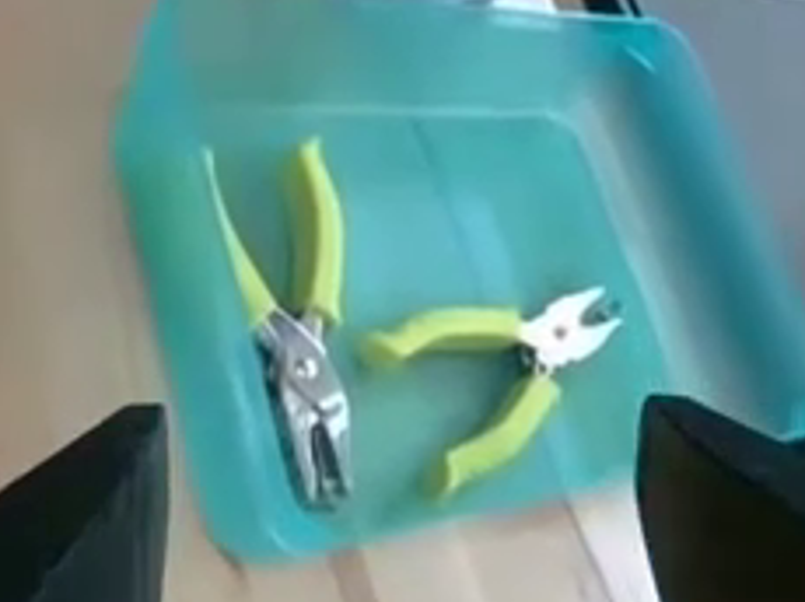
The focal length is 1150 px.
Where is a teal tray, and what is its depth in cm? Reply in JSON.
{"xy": [530, 159], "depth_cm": 51.1}
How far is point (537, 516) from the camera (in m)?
0.428
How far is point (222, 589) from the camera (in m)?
0.356
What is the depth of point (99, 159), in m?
0.403
